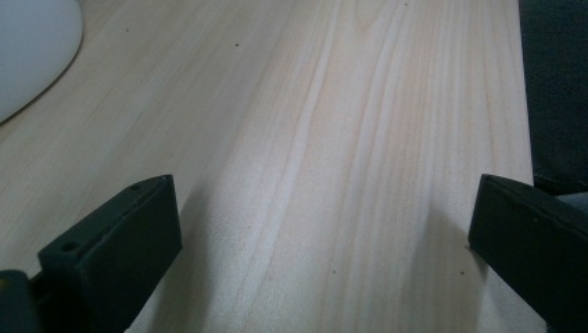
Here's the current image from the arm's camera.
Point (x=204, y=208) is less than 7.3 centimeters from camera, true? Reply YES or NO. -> NO
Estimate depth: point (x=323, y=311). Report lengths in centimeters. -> 8.8 centimeters
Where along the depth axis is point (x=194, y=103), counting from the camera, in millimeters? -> 122 millimeters
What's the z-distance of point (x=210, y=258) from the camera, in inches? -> 3.7 inches
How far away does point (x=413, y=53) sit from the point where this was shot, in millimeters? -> 136 millimeters
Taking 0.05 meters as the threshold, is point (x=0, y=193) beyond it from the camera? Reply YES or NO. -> YES
